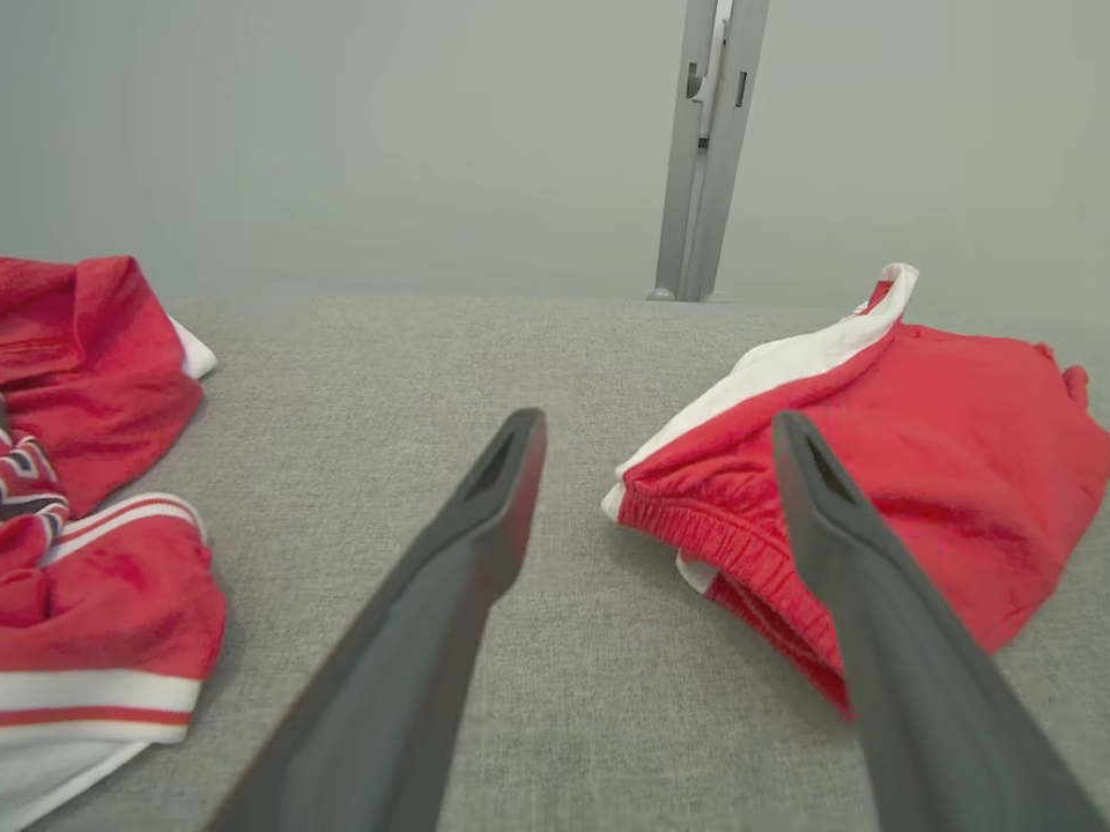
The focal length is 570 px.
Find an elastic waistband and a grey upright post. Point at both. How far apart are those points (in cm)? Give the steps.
Elastic waistband: pixel (700, 533), depth ≈ 18.1 cm
Grey upright post: pixel (719, 149), depth ≈ 64.6 cm
Gap in the image plane ≈ 33.6 cm
Depth gap = 64.6 - 18.1 = 46.5 cm
Straight-line distance = sqrt(gap in the image plane^2 + depth gap^2) = sqrt(33.6^2 + 46.5^2) = 57.4 cm
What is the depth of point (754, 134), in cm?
63.7
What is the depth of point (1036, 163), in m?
0.695
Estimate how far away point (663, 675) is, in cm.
17.8
